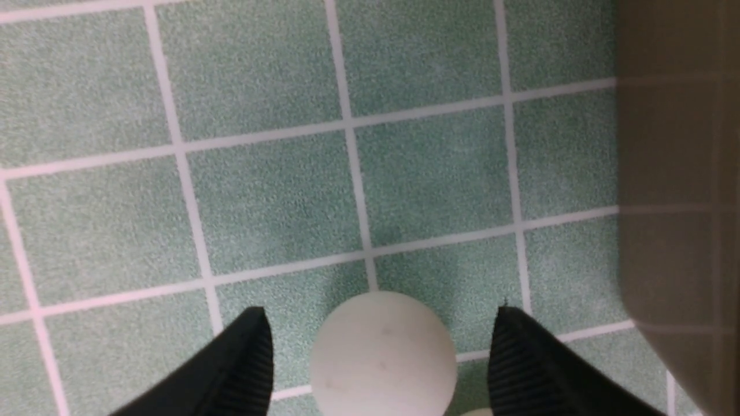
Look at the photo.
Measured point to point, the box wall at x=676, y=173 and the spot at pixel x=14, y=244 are 17.6 cm apart.
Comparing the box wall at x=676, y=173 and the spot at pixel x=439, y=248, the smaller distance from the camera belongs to the box wall at x=676, y=173.
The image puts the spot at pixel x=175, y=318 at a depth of 15.4 cm.
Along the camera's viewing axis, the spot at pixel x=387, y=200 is 15.7 cm out.
